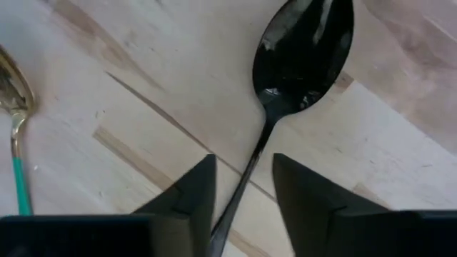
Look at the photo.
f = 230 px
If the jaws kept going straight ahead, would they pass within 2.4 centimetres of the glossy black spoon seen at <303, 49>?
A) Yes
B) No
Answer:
B)
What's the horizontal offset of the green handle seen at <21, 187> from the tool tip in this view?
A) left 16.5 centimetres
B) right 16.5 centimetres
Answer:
A)
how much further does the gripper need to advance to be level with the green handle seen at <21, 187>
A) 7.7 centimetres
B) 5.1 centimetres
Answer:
B)
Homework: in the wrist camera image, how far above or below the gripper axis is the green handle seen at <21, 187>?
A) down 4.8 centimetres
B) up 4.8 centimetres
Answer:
A)
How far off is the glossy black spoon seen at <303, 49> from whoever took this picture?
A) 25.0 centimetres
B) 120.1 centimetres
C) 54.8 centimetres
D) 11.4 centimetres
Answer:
D)
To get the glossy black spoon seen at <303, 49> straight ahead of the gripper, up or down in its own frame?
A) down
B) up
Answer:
B)
